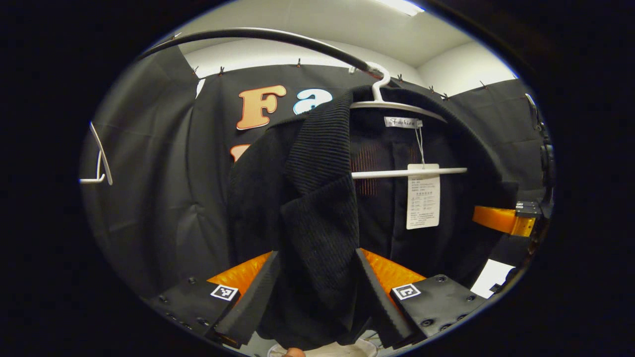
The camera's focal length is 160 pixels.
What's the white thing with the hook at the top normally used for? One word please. Hanging
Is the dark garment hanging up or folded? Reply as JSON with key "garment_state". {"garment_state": "hanging"}
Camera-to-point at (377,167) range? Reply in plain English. That's 17 centimeters.
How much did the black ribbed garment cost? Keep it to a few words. Can't tell from the photo.
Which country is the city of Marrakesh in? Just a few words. It's in Morocco.
